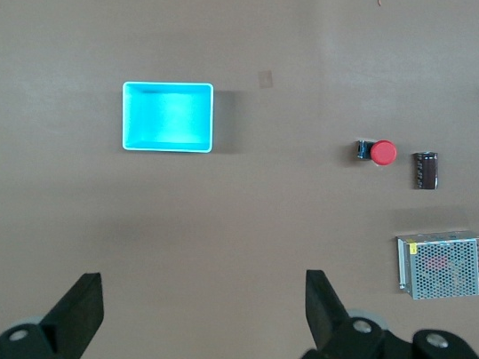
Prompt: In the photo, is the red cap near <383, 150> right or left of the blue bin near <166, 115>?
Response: right

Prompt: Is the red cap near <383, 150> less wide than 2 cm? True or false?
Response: false

